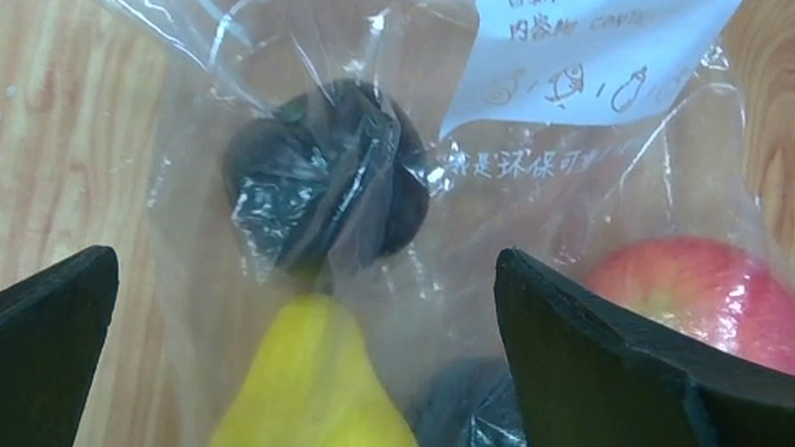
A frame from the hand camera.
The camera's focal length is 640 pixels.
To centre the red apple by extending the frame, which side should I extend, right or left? right
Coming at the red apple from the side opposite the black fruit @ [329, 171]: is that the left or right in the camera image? right
